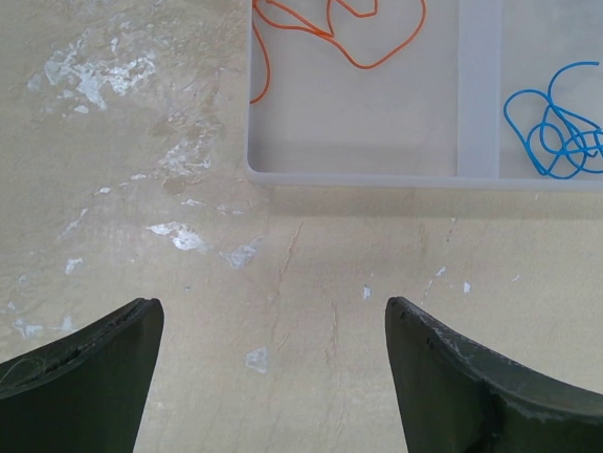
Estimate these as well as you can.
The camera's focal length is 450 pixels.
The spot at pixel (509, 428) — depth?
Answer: About 6.5 centimeters.
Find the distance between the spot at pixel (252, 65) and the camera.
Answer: About 29.2 centimeters.
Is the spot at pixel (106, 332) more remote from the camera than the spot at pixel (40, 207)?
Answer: No.
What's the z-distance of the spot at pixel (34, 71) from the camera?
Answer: About 27.9 centimeters.
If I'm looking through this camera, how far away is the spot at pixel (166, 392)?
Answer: About 29.0 centimeters.
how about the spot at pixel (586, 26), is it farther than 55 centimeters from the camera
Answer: No.
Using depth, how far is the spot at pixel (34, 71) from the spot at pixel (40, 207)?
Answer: About 8.5 centimeters.
